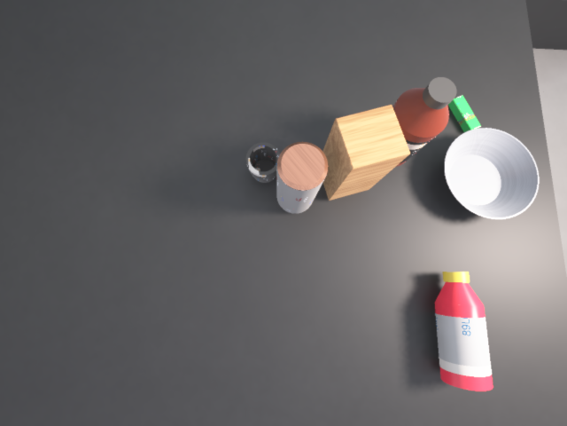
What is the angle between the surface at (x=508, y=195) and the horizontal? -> 54 degrees
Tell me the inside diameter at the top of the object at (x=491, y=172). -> 13 cm
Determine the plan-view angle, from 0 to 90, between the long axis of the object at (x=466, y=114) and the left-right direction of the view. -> 67 degrees
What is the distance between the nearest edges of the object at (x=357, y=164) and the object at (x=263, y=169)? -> 6 cm
